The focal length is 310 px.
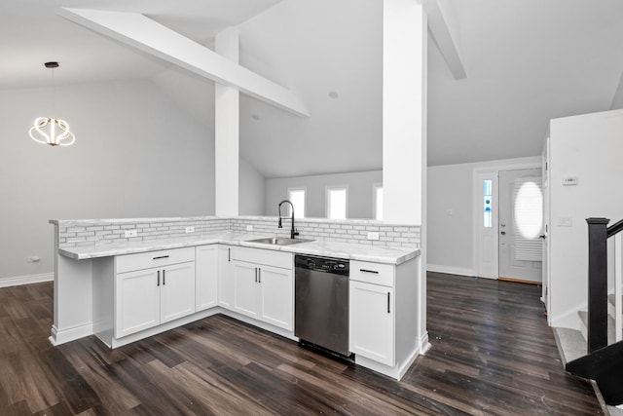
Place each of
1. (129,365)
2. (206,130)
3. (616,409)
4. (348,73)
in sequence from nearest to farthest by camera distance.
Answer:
(616,409) → (129,365) → (348,73) → (206,130)

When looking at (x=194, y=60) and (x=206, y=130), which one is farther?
(x=206, y=130)

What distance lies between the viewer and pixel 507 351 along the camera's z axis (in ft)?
8.66

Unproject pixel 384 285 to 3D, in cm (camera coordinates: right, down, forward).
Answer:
(52, 56, 221)

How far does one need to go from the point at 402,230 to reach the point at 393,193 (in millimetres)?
336

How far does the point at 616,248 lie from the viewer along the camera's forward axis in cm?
207

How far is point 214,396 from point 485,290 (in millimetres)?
4044

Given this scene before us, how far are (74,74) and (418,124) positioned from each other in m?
5.00

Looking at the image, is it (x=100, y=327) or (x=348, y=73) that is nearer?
(x=100, y=327)

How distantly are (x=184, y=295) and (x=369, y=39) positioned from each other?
12.3 feet

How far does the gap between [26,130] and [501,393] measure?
6.71 m

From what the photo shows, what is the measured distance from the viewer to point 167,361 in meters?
2.45

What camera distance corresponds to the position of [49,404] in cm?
191

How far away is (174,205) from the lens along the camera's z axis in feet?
21.9

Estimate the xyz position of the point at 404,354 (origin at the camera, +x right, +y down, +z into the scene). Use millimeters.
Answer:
(712, 1118, 2340)

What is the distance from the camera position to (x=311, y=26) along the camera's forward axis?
13.3 ft

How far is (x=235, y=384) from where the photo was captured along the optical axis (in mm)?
2146

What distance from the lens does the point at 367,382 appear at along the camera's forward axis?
7.14ft

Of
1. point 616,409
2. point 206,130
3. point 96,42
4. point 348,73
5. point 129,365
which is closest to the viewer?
point 616,409

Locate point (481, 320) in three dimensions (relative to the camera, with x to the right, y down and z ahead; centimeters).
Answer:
(186, 123, 335)

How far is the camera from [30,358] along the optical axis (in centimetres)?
249

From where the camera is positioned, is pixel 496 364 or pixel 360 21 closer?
pixel 496 364

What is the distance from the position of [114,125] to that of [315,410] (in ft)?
19.6
